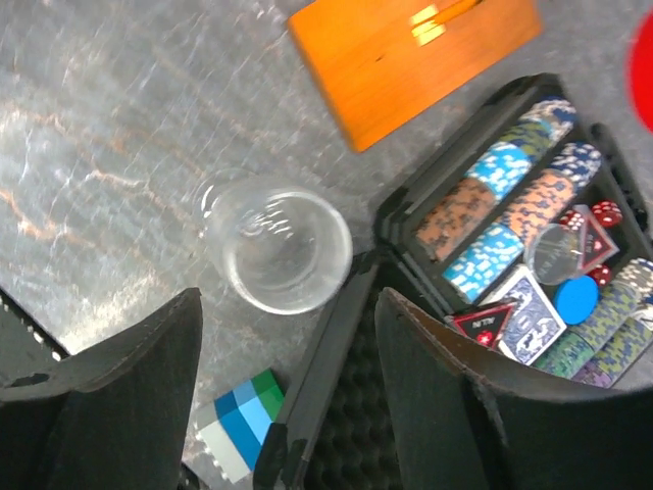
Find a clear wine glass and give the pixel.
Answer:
(277,253)

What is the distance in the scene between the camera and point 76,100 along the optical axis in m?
0.310

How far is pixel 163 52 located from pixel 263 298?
0.229 metres

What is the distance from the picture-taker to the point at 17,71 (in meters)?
0.293

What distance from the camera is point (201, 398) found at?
0.389 m

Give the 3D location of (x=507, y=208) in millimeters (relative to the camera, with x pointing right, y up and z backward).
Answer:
(159, 32, -402)

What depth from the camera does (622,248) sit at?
466mm

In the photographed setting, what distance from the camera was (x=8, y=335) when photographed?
1.056 ft

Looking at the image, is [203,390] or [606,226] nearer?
[203,390]

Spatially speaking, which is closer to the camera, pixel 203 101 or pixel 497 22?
pixel 203 101

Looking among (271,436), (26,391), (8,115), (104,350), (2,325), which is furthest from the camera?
(2,325)

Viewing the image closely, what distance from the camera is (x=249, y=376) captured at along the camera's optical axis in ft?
1.320

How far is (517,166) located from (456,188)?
0.053 meters

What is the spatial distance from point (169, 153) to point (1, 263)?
5.93 inches

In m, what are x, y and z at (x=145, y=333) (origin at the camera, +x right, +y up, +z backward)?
(-0.042, -0.021, -0.099)

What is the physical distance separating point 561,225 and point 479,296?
103mm

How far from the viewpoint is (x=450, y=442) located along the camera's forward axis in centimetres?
8.2

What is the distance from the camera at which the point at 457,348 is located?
0.095 m
